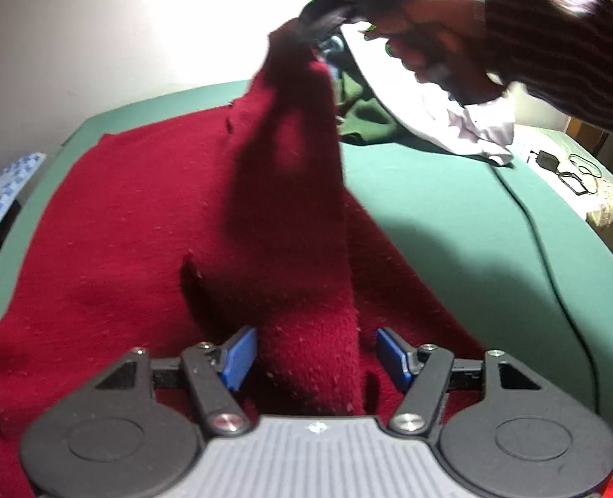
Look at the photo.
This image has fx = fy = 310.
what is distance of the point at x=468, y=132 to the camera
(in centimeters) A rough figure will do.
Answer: Its depth is about 38 centimeters.
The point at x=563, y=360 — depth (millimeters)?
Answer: Estimated at 171 millimeters.
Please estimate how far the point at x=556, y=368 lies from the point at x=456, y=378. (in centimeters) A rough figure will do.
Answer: About 17 centimeters apart.
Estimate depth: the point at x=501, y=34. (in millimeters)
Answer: About 130 millimeters.
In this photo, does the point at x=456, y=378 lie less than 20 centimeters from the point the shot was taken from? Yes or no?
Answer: Yes
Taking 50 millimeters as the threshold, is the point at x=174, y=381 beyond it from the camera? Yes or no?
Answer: Yes
